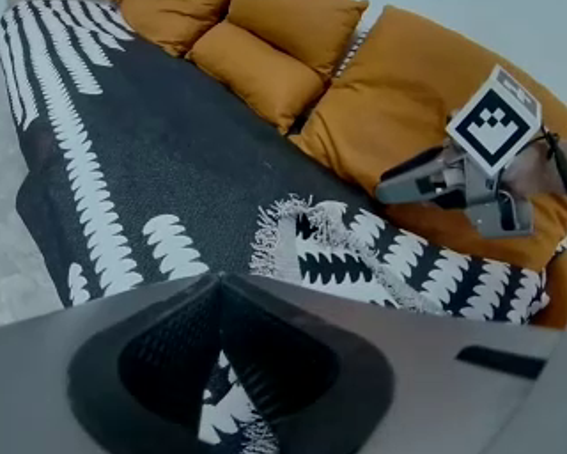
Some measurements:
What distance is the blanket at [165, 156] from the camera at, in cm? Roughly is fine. approx. 35cm
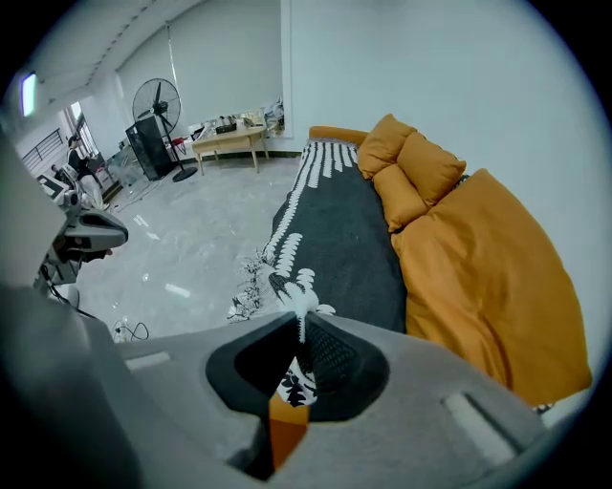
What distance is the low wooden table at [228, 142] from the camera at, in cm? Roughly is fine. approx. 128cm
